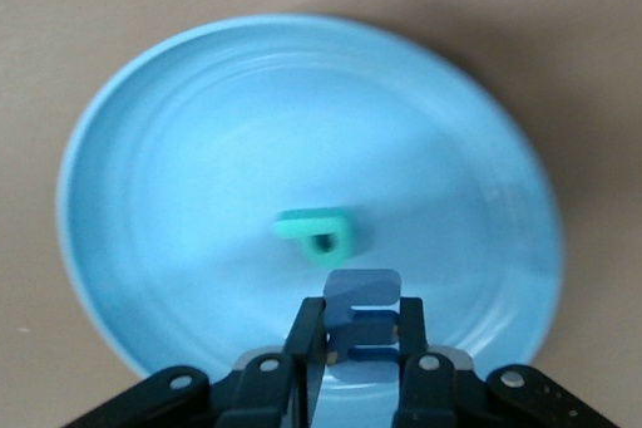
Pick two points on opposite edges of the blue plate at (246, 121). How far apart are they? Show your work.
Physical size ≈ 18.5 cm
Opposite edges: (58, 198), (550, 194)
Apparent size = √((550 − 58)² + (198 − 194)²) = 492 px
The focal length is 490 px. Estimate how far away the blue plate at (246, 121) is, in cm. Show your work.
Distance from the camera = focal length × physical size ÷ apparent size = 490 × 18.5 ÷ 492 = 18.4 cm
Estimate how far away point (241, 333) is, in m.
0.224
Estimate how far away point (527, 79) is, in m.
0.183
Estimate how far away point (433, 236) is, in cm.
19.9
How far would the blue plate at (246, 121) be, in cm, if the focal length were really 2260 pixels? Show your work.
Distance from the camera = focal length × physical size ÷ apparent size = 2260 × 18.5 ÷ 492 = 85.0 cm
